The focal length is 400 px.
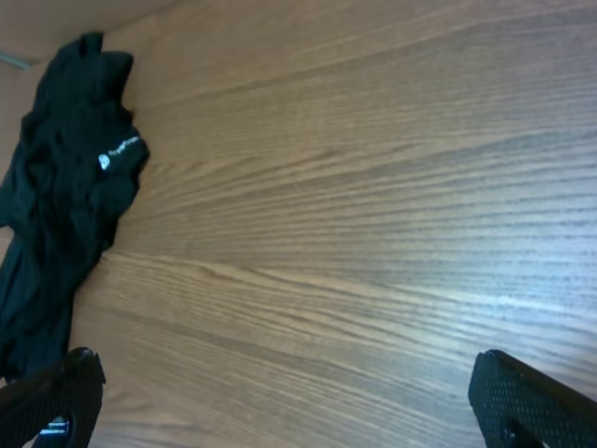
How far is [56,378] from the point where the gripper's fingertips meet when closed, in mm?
48

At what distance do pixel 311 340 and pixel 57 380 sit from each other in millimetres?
295

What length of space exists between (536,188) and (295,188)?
205 mm

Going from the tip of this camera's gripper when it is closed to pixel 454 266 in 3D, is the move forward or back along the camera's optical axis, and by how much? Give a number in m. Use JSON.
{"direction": "forward", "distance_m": 0.211}

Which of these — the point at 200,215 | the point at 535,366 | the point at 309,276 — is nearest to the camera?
the point at 535,366

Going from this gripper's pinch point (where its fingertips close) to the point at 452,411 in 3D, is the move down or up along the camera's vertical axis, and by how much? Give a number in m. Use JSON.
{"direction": "down", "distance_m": 0.098}

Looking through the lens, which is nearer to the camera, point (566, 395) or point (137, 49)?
point (566, 395)

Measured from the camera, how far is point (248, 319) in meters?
0.398

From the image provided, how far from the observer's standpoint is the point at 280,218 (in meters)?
0.402

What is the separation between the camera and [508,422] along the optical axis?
0.083 m

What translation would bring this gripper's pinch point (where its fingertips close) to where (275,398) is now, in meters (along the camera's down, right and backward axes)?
(0.123, -0.018, -0.268)

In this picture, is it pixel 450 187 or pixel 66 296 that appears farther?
pixel 66 296

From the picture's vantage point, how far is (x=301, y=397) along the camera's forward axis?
1.149 ft

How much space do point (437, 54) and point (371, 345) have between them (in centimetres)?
25.3

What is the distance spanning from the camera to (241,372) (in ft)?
1.273

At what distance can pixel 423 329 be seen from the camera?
30.9cm

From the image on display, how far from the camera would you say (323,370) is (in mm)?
344

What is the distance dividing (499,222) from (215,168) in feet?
0.994

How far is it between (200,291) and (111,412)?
0.647ft

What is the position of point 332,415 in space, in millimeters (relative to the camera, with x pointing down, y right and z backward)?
(157, 28, -332)

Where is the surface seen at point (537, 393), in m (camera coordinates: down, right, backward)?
(0.030, 0.043, -0.073)

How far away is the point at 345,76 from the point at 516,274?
0.238 meters

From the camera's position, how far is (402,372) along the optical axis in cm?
31.1

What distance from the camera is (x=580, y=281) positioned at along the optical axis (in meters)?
0.264

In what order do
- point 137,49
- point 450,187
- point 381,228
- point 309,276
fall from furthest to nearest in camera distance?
point 137,49, point 309,276, point 381,228, point 450,187

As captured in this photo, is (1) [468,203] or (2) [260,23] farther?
(2) [260,23]

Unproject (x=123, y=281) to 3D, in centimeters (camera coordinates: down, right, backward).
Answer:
(7.5, -22.6, -51.4)
